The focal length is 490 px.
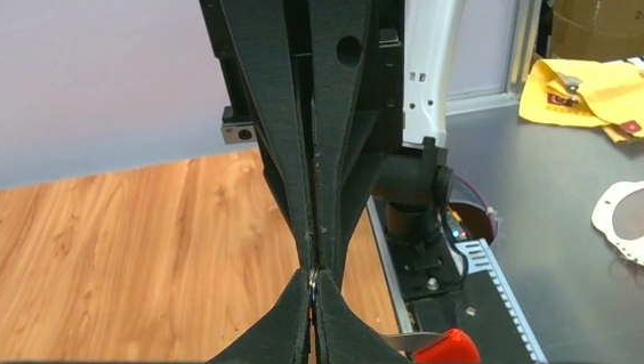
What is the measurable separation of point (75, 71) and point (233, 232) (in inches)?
14.28

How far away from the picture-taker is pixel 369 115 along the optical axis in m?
0.19

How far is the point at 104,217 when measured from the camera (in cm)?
72.0

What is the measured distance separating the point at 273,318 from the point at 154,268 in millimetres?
572

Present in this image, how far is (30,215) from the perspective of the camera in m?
0.74

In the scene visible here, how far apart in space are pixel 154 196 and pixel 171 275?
174 mm

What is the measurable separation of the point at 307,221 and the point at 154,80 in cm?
70.1

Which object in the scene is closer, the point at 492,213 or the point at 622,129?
the point at 492,213

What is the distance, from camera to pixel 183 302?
1.902 feet

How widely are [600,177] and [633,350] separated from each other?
0.27 m

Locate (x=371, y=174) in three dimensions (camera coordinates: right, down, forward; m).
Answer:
(0.020, -0.003, 0.200)

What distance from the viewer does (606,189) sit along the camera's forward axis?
0.65 metres

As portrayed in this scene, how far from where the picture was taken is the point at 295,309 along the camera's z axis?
0.11 metres

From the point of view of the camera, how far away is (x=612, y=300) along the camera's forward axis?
51.8cm

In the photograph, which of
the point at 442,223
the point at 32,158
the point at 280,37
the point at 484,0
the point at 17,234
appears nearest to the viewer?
the point at 280,37

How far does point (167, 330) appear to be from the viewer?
1.812 ft

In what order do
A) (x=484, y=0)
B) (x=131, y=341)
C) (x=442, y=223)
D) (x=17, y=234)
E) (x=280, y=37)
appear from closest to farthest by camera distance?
1. (x=280, y=37)
2. (x=131, y=341)
3. (x=442, y=223)
4. (x=17, y=234)
5. (x=484, y=0)

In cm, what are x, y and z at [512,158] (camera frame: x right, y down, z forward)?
(27.6, -3.4, 72.3)

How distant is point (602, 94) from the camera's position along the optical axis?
768mm

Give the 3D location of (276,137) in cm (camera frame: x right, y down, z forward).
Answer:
(-1.5, -1.4, 15.9)

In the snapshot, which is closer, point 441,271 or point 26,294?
point 441,271

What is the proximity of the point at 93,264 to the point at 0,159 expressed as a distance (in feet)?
1.12

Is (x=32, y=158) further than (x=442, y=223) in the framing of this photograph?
Yes
